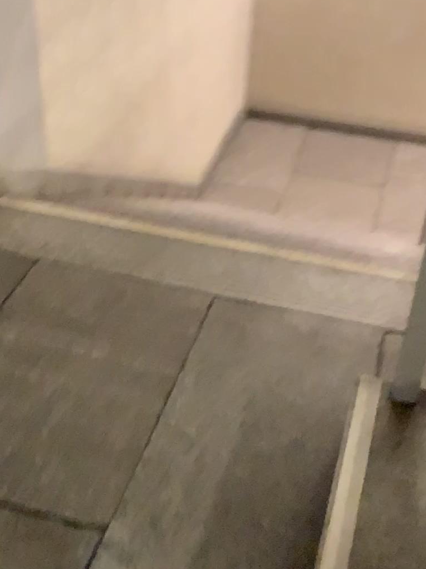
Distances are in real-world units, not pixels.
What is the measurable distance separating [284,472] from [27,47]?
169cm

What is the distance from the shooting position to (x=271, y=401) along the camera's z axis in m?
2.22

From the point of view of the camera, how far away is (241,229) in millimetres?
2921

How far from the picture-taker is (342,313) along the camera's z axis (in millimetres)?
2497

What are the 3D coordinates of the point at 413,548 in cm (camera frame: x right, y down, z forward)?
(38, 50, 169)

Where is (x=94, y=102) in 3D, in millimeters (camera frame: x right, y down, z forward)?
(-541, -831, 4037)

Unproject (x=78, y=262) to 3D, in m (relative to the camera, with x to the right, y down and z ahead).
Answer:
(-0.41, -0.07, 2.67)

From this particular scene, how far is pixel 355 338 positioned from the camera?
2448 millimetres

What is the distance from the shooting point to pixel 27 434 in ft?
6.86

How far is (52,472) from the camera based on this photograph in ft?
6.57

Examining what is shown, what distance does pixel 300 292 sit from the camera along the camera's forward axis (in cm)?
255

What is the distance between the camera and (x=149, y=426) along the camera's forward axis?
2.13 metres

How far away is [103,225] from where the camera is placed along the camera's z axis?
2.82 meters
